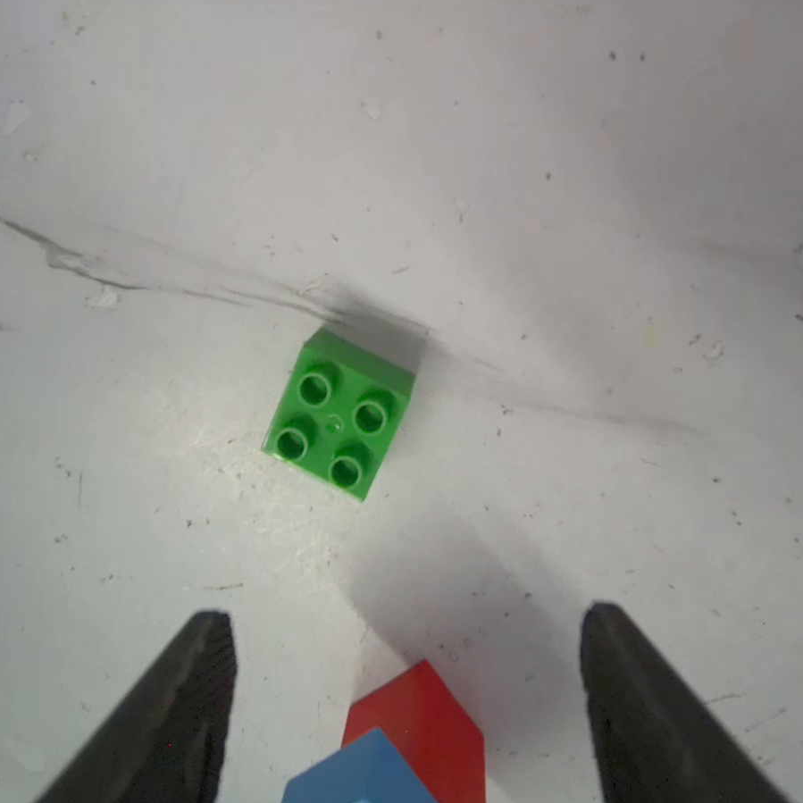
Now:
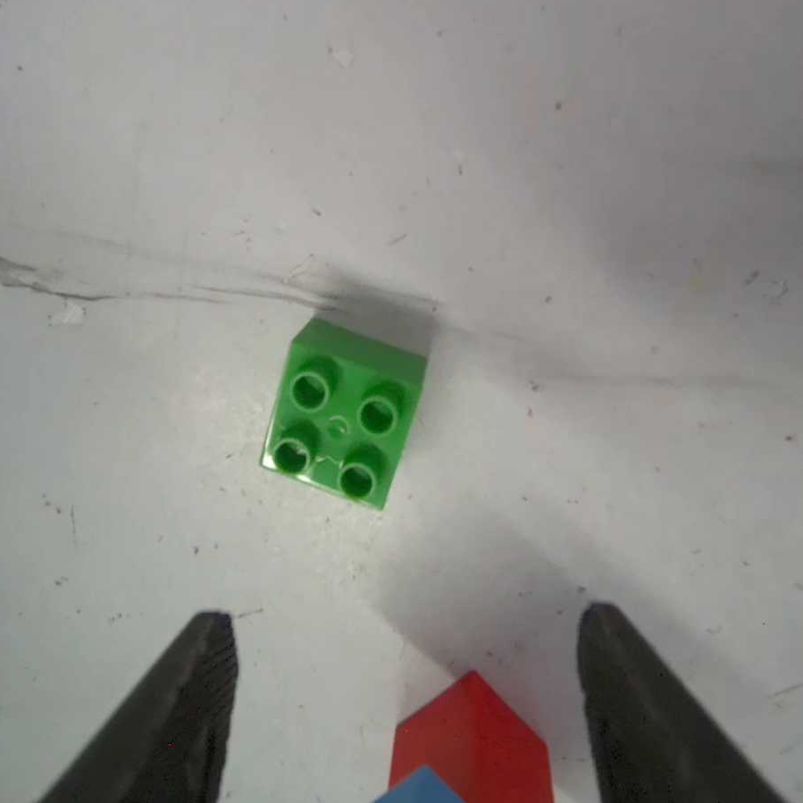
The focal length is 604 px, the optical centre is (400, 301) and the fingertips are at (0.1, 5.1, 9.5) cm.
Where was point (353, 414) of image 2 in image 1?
[348, 414]
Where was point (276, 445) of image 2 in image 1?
[278, 433]
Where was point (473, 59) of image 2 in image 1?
[481, 128]
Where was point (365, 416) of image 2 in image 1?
[359, 417]
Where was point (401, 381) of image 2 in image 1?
[393, 391]
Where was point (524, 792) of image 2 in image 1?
[460, 770]
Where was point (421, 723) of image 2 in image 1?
[374, 705]
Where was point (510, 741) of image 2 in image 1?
[453, 730]
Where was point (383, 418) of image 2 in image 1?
[374, 420]
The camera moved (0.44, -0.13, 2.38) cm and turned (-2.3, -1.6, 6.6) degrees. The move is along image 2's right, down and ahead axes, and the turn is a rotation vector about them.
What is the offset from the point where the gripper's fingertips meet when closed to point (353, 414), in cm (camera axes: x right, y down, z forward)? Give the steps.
In image 1: (348, 414)
Lens distortion: small
Without the rotation = (348, 414) rotated by (2.3, 1.6, -6.6) degrees = (377, 393)
Parallax in x = 377 - 353 = 24 px
Pixels from centre = 377 - 400 = -23 px
Depth = (focal length × move right - pixels from centre × move ahead) / parallax = (604 × 0.44 - (-23) × 2.38) / 24 = (265.76 - (-54.74)) / 24 = 320.5 / 24 = 13.4 cm
Right of the camera ≈ -1.0 cm
Down from the camera ≈ 2.3 cm
Offset = (right, down, depth) - fingertips = (-1.0, 2.3, 13.4) - (0.1, 5.1, 9.5) = (-1.1, -2.8, 3.9) cm
Would the fingertips close on that exact spot? no
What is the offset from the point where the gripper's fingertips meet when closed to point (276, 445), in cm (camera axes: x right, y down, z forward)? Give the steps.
In image 1: (278, 433)
Lens distortion: small
Without the rotation = (278, 433) rotated by (2.3, 1.6, -6.6) degrees = (311, 419)
Parallax in x = 311 - 276 = 35 px
Pixels from centre = 311 - 400 = -89 px
Depth = (focal length × move right - pixels from centre × move ahead) / parallax = (604 × 0.44 - (-89) × 2.38) / 35 = (265.76 - (-211.82)) / 35 = 477.58 / 35 = 13.6 cm
Right of the camera ≈ -2.8 cm
Down from the camera ≈ 3.1 cm
Offset = (right, down, depth) - fingertips = (-2.8, 3.1, 13.6) - (0.1, 5.1, 9.5) = (-2.9, -2.0, 4.1) cm
Would the fingertips close on that exact spot? no
